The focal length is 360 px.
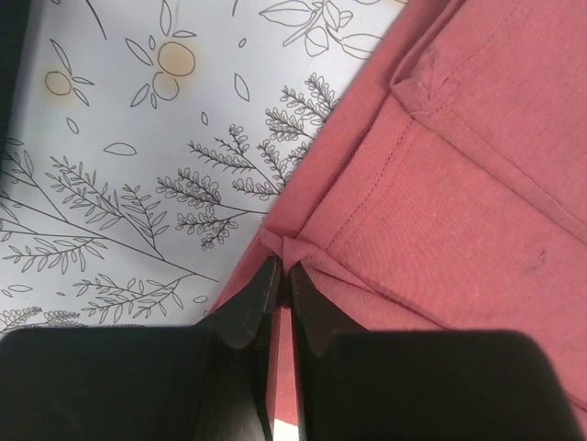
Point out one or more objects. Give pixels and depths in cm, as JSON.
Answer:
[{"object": "salmon-pink t-shirt", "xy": [459, 202], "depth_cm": 15.1}]

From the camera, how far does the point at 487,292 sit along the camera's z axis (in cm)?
17.0

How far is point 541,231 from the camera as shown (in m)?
0.16

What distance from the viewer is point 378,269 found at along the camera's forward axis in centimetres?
16.1

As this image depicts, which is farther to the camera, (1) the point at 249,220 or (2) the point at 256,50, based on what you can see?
(1) the point at 249,220

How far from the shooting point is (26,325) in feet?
0.51

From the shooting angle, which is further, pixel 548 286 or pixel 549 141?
pixel 548 286

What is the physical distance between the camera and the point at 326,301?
0.317 feet

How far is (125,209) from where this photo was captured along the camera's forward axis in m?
0.14

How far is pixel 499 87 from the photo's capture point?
13.2 centimetres

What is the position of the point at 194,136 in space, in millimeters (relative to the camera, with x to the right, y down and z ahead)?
(-34, -33, 134)

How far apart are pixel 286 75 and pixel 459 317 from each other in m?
0.14

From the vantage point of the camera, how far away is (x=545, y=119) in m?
0.14

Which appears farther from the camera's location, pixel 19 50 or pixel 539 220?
pixel 539 220

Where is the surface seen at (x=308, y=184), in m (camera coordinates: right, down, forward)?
(0.009, -0.016, 0.145)

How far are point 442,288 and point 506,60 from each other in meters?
0.10

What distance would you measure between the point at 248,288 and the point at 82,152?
84 millimetres

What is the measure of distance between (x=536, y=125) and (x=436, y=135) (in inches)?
1.52
